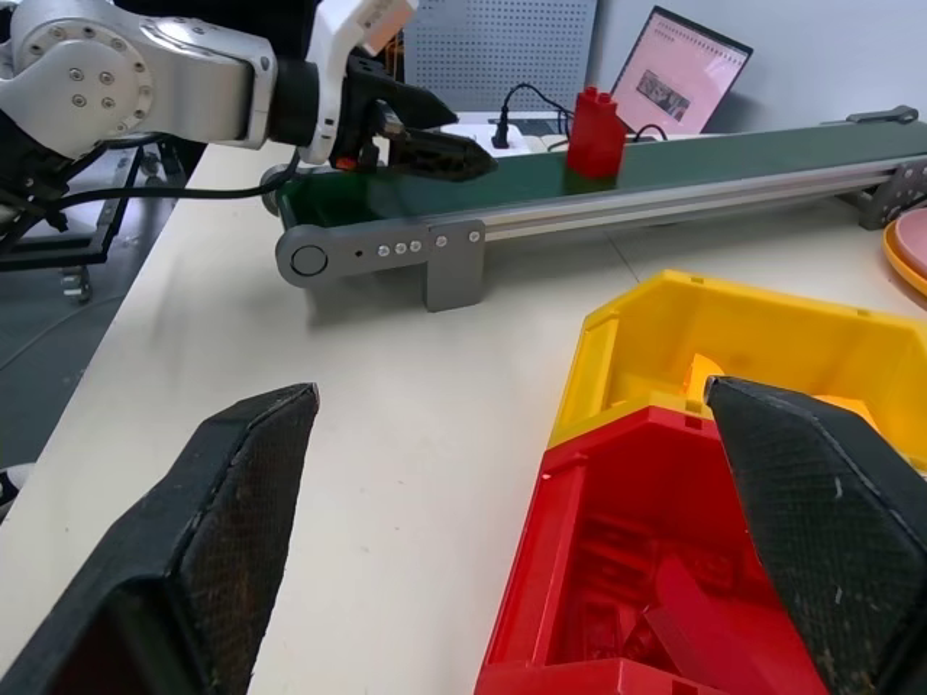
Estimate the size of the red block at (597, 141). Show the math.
Real size ~ 6.1 cm
Edge pixels: (591, 176), (606, 92)
Apparent size = sqrt((606 - 591)**2 + (176 - 92)**2) = 85 px
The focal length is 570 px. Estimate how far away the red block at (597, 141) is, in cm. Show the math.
Depth = focal length * real size / apparent size = 570 * 6.1 / 85 = 40.9 cm
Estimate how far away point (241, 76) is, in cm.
30.7
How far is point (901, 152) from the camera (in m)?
0.53
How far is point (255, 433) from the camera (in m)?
0.08
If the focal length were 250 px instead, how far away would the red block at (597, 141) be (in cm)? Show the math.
Depth = focal length * real size / apparent size = 250 * 6.1 / 85 = 17.9 cm
